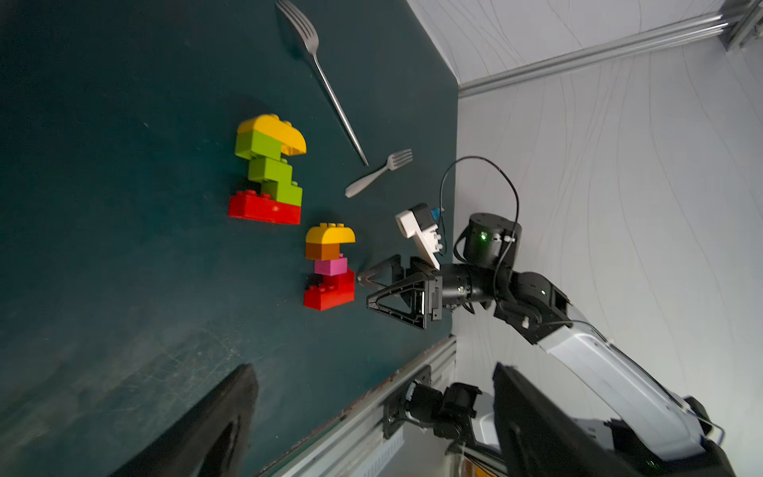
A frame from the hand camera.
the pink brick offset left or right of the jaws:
left by 0.06 m
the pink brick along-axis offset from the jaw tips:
0.22 m
